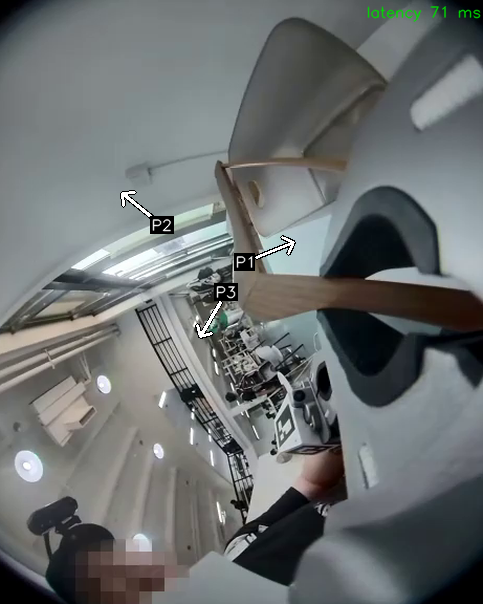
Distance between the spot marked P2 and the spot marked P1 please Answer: 0.78 m
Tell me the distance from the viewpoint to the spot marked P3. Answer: 5.67 m
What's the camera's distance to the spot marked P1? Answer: 0.64 m
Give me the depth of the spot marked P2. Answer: 0.49 m
